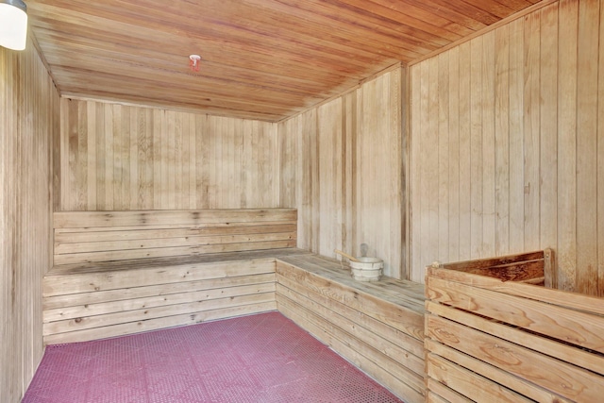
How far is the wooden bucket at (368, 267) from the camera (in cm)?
267.0
